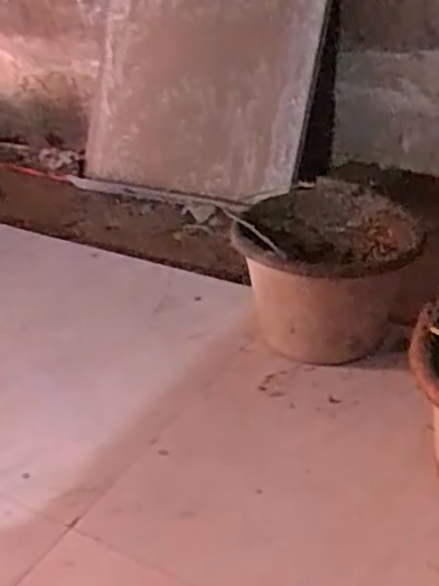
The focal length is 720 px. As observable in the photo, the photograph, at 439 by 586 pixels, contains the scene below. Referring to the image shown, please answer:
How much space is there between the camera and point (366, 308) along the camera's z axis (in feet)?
3.35

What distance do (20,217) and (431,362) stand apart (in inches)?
49.99

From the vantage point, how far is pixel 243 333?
3.786ft

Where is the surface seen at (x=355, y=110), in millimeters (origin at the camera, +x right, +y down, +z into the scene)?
(302, -399, 1636)

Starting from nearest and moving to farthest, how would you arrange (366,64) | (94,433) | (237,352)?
(94,433) < (237,352) < (366,64)

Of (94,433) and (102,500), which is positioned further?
(94,433)

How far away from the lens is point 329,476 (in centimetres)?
87.1

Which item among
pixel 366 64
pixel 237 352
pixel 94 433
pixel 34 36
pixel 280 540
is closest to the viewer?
pixel 280 540

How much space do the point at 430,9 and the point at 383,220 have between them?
0.54 metres

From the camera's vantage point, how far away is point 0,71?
92.14 inches

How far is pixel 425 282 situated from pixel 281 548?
427 mm

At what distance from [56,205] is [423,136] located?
34.48 inches

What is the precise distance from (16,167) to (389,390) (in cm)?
134.9

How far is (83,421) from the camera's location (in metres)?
1.02

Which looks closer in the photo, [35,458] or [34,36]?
[35,458]

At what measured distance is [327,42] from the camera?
4.898 feet

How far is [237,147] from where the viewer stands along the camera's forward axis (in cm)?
163.5

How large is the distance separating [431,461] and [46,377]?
59.8 centimetres

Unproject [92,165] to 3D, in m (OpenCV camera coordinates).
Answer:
(-0.322, -0.318, 1.874)

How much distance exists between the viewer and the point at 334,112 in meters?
1.66

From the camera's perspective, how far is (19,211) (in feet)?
5.92

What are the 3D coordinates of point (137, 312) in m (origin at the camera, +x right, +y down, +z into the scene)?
(-0.143, 0.036, 1.261)

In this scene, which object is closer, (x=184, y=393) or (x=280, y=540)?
(x=280, y=540)
